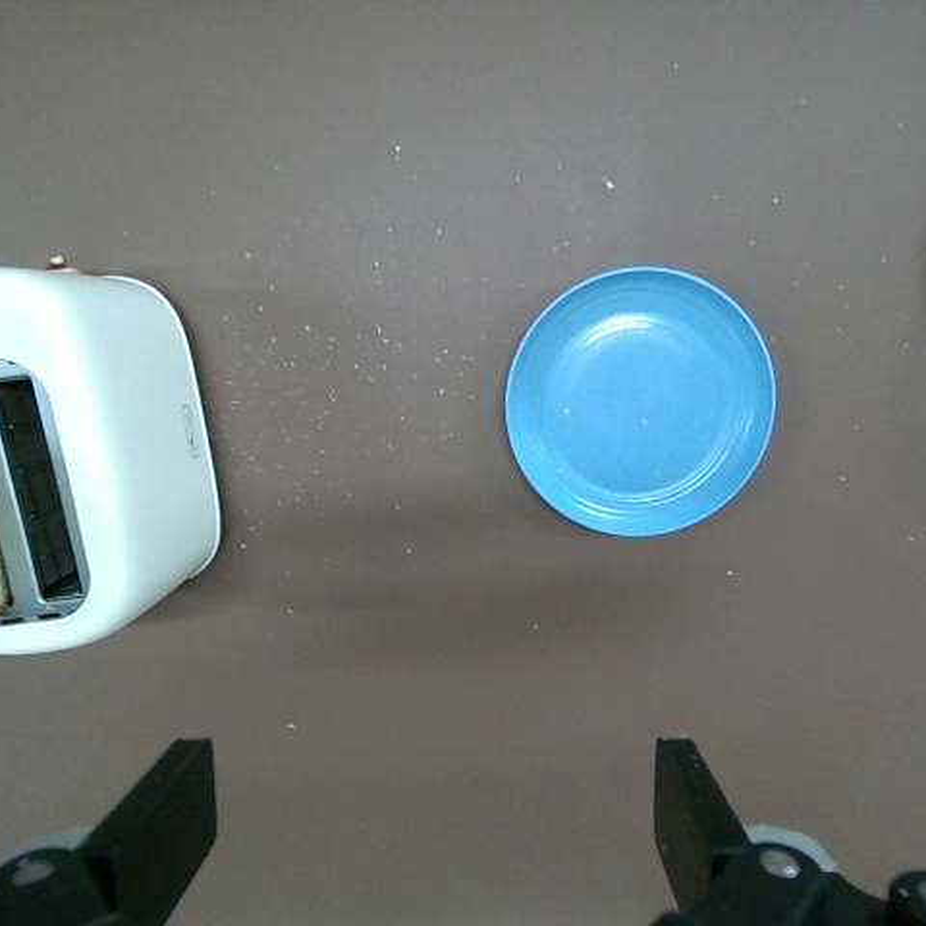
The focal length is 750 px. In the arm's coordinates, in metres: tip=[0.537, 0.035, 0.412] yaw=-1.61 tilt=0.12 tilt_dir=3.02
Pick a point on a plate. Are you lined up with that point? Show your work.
Plate: at (639, 404)
Going straight down, the gripper lands at: (476, 439)
Offset right in the picture ≈ 0.123 m
Offset up in the picture ≈ 0.026 m
Picture right, in the arm's axes = (cos(yaw), sin(yaw)) = (cos(-1.61), sin(-1.61)) = (-0.039, -0.999)
Picture up, in the arm's axes = (-sin(yaw), cos(yaw)) = (0.999, -0.039)
Move = offset right · picture right + offset up · picture up = 0.123 · (-0.039, -0.999) + 0.026 · (0.999, -0.039) = (0.021, -0.124) m
Goal = tip + move = (0.537, 0.035) + (0.021, -0.124) = (0.558, -0.089) m
Length of the move = √(0.021² + (-0.124)²) = 0.126 m
Lined up (within 0.02 m)? 0.126 ≥ 0.02, so no
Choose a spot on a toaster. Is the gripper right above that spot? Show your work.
Toaster: at (64, 365)
Going straight down, the gripper lands at: (476, 439)
Offset right in the picture ≈ -0.221 m
Offset up in the picture ≈ 0.070 m
Picture right, in the arm's axes = (cos(yaw), sin(yaw)) = (cos(-1.61), sin(-1.61)) = (-0.039, -0.999)
Picture up, in the arm's axes = (-sin(yaw), cos(yaw)) = (0.999, -0.039)
Move = offset right · picture right + offset up · picture up = -0.221 · (-0.039, -0.999) + 0.070 · (0.999, -0.039) = (0.079, 0.218) m
Goal = tip + move = (0.537, 0.035) + (0.079, 0.218) = (0.616, 0.253) m
Length of the move = √(0.079² + 0.218²) = 0.232 m
Lined up (within 0.02 m)? 0.232 ≥ 0.02, so no
